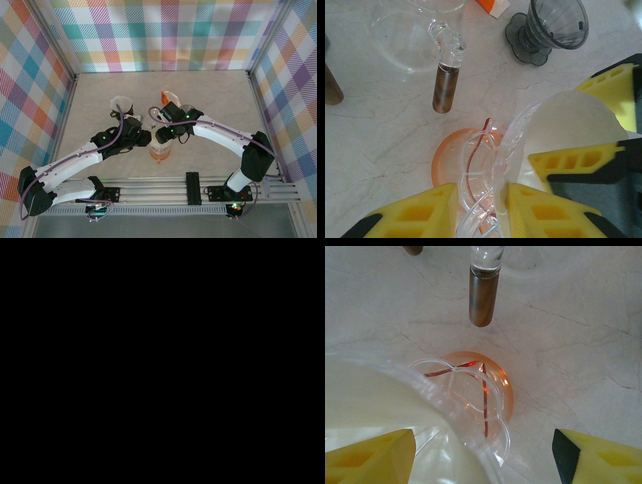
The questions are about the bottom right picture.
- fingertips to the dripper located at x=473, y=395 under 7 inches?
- Yep.
